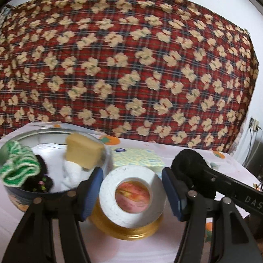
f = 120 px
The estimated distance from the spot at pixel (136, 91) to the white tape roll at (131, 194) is 15.0 in.
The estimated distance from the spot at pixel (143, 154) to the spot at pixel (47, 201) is 10.4 in.
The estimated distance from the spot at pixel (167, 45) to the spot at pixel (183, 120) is 13.3 in.
